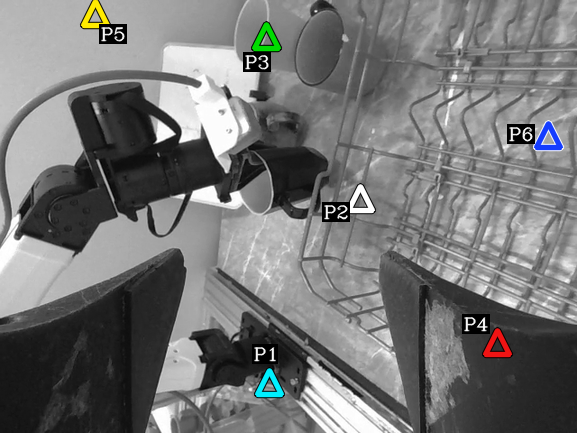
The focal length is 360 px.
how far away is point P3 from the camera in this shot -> About 17.2 in
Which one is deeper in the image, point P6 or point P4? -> Point P6
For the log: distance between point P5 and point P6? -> About 28.3 in
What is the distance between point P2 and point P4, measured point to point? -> About 14.8 in
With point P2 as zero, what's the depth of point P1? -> About 8.3 in
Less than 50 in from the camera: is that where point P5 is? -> Yes
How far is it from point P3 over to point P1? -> About 22.4 in
